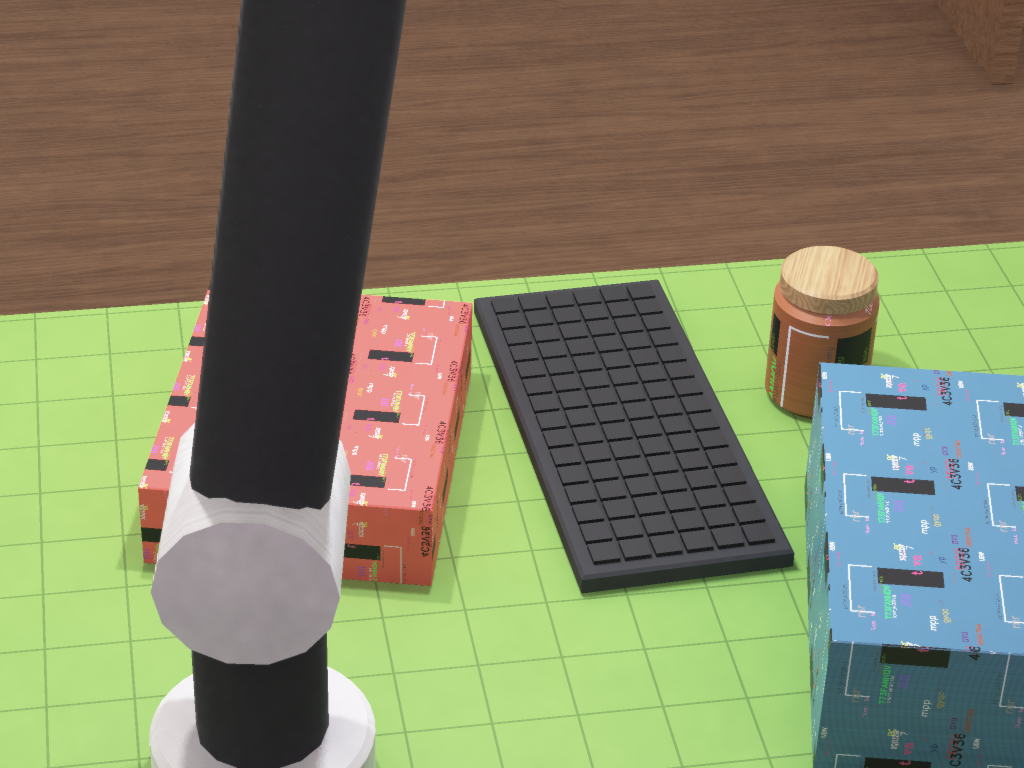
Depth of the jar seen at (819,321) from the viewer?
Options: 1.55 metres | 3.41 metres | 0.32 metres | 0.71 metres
1.55 metres
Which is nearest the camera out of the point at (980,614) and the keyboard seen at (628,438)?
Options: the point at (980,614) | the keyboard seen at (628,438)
the point at (980,614)
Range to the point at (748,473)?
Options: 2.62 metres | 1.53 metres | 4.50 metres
1.53 metres
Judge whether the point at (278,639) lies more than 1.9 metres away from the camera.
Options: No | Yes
No
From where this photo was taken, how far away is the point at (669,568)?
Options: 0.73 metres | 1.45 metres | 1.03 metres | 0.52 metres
1.45 metres
